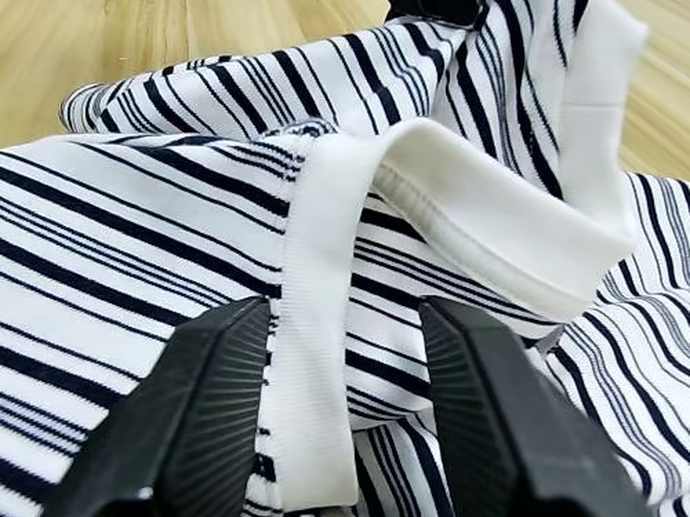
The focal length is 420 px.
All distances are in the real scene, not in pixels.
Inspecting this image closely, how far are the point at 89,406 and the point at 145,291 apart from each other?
0.032 m

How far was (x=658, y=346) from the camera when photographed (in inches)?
5.36

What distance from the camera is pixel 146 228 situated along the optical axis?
124 millimetres

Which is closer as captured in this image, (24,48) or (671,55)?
(24,48)

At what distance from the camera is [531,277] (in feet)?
0.351

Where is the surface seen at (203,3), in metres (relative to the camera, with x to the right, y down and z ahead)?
(-0.107, -0.194, 0.332)

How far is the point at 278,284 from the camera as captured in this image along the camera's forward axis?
0.115m

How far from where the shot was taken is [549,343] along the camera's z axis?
0.412 ft

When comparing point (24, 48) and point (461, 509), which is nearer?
point (461, 509)

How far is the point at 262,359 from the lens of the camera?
0.095 metres

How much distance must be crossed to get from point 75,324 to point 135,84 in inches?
3.28

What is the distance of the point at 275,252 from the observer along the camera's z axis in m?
0.116

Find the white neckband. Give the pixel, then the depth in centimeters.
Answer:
(465,224), 10.8 centimeters

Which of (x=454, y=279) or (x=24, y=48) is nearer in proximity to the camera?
(x=454, y=279)

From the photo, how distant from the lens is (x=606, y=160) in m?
0.117

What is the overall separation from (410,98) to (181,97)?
7.5 centimetres

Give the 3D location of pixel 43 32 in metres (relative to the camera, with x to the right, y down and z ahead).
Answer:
(-0.186, -0.139, 0.269)

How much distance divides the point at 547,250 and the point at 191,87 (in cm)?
11.9
